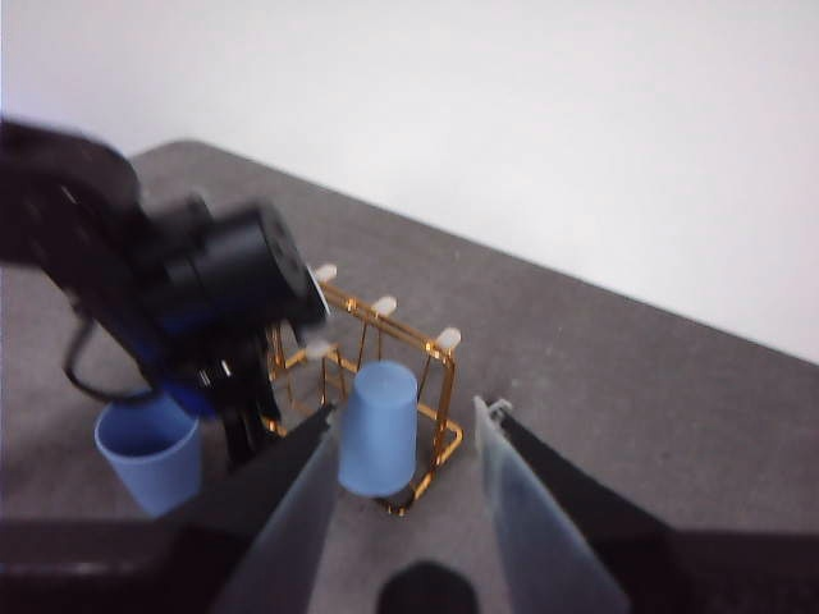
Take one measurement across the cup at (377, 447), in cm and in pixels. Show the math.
Real span ≈ 12.7 cm
Opposite edges: (376, 496), (381, 361)
Span in the image = sqrt((381 - 376)^2 + (496 - 361)^2) = 135 px
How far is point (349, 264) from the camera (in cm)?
86.4
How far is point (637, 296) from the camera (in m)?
0.876
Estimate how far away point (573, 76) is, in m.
0.740
